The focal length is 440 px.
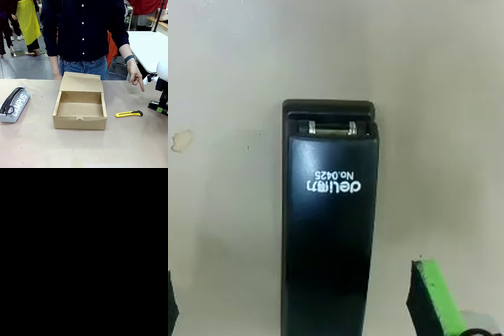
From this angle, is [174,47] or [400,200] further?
[400,200]

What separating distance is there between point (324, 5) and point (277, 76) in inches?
1.19

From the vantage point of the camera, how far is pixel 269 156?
167mm

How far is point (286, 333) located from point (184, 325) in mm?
84

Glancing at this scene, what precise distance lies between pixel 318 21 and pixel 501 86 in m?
0.074

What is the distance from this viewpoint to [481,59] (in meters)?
0.157

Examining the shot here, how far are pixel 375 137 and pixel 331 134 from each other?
14 millimetres

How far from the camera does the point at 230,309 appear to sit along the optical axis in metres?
0.202

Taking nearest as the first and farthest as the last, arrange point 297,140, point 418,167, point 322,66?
point 297,140
point 322,66
point 418,167

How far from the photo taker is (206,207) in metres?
0.175

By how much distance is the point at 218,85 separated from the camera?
0.502 ft

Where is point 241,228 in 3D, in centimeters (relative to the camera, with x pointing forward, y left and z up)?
(18.1, 3.9, -2.6)

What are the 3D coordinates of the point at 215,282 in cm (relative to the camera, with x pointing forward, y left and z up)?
(19.4, 5.5, -5.3)

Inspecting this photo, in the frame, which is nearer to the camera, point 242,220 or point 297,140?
point 297,140

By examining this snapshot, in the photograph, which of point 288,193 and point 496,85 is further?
point 496,85

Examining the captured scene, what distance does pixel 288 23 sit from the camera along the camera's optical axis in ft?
0.478

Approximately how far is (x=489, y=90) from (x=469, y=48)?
1.9 centimetres

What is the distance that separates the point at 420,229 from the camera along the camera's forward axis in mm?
189

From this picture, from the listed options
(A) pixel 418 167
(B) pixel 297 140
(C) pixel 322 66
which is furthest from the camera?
(A) pixel 418 167

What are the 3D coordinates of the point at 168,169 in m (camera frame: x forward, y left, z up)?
(0.167, 0.066, -0.001)

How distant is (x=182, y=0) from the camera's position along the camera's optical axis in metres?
0.138

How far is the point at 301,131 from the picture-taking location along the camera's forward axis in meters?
0.135

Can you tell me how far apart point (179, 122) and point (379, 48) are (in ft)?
0.258
